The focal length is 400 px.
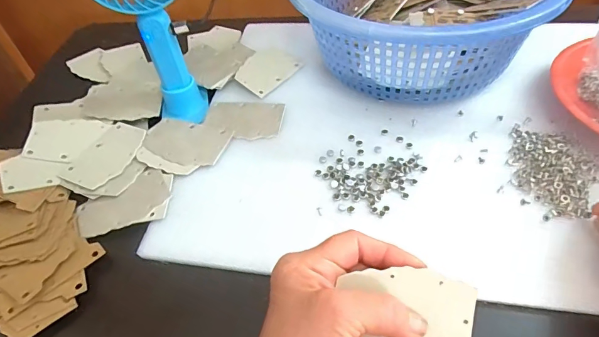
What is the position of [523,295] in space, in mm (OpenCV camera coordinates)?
(160, 91, 282)

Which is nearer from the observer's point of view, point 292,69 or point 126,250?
point 126,250

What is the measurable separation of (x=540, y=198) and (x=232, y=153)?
0.277 meters

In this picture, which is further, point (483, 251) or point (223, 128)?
point (223, 128)

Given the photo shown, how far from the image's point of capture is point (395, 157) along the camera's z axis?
1.218 feet

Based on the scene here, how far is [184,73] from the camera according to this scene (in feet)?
1.421

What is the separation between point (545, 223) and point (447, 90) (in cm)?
15.1

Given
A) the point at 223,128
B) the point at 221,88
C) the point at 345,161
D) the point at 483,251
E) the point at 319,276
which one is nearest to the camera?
the point at 319,276

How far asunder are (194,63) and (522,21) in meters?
0.345

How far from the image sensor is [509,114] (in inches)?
15.62

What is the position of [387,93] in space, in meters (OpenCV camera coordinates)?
(0.090, -0.077, 0.405)

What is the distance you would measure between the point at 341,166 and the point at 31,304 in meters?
0.273

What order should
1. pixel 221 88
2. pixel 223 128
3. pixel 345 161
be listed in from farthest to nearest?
pixel 221 88 → pixel 223 128 → pixel 345 161

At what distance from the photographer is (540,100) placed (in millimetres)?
409

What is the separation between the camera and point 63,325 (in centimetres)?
29.9

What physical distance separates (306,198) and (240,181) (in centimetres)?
6.6

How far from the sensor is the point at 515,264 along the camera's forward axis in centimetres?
29.8

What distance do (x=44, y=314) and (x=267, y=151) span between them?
0.741ft

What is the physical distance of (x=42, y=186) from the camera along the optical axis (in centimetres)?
37.4

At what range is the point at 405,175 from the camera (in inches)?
14.02

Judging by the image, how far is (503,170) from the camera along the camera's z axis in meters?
0.351

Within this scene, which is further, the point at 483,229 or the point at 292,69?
the point at 292,69

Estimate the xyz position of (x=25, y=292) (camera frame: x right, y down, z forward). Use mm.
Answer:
(-210, 95, 303)
